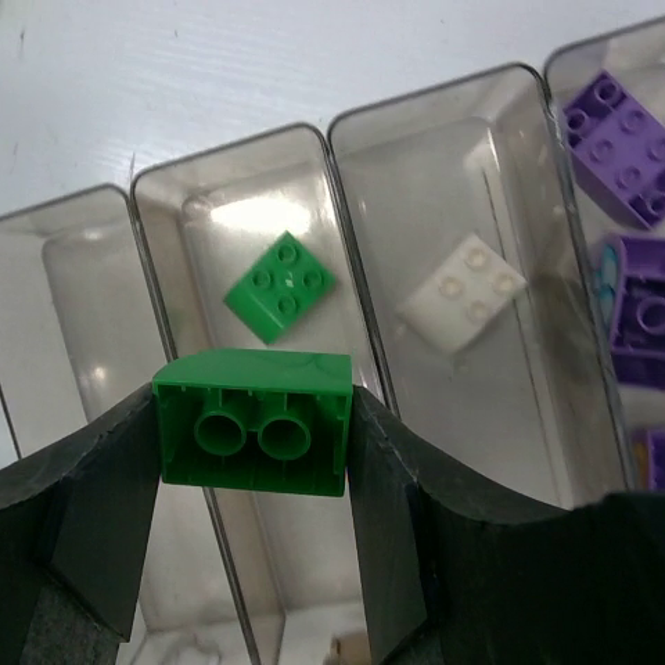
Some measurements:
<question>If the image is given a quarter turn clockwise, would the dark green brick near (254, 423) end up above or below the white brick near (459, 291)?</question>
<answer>above</answer>
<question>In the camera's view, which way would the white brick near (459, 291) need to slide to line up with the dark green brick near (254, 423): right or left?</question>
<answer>left</answer>
